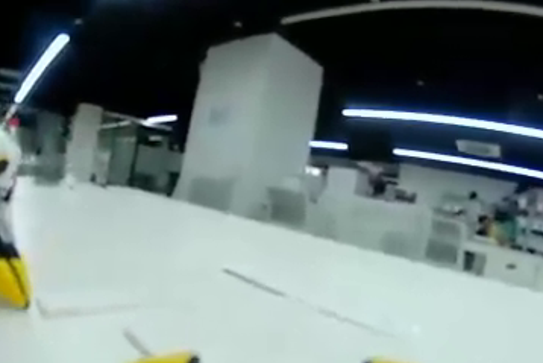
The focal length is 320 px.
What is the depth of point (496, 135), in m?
3.805
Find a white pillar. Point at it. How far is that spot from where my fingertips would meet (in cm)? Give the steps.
Where the fingertips would meet: at (300, 338), depth ≈ 12.8 cm
White pillar: at (252, 120), depth ≈ 304.5 cm
Forward = object depth − fingertip depth = 304.5 − 12.8 = 291.7 cm
Right of the fingertips ≈ -22.1 cm
Down from the fingertips ≈ -91.2 cm
Total distance = √(forward² + right² + down²) = √(291.7² + (-22.1)² + (-91.2)²) = 306.4 cm
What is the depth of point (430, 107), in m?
3.989
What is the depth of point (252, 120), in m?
3.045
